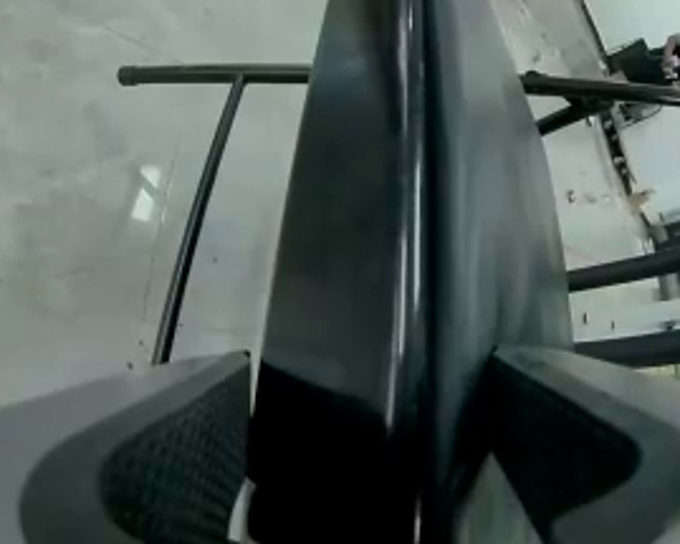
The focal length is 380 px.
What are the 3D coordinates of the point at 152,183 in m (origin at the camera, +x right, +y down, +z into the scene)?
(-0.269, -0.116, 0.514)

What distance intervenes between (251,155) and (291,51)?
28.1 cm

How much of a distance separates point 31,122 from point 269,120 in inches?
15.35

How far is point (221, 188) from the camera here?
0.588 m

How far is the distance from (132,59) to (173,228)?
0.884 ft

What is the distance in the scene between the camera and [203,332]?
55.3cm

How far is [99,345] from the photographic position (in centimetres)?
45.3

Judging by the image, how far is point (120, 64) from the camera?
479mm

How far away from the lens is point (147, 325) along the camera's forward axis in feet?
1.639

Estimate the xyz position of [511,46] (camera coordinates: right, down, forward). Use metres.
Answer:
(1.014, -1.291, 1.840)

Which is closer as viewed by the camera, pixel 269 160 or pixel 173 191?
pixel 173 191

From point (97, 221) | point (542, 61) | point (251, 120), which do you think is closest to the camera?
point (97, 221)

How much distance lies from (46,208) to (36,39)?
0.244 m

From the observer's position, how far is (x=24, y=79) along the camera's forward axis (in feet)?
1.282

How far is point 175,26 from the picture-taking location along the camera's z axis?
0.541 m

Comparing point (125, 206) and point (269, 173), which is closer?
point (125, 206)

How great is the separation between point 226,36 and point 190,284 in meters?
0.450

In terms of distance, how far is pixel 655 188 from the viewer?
12.897ft

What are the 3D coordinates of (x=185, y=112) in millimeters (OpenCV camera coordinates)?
(-250, -242, 552)

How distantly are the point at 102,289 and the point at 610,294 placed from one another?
2.733 metres

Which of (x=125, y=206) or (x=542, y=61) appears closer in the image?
(x=125, y=206)

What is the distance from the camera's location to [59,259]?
1.395 feet

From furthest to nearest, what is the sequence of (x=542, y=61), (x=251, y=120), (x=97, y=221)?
(x=542, y=61) → (x=251, y=120) → (x=97, y=221)
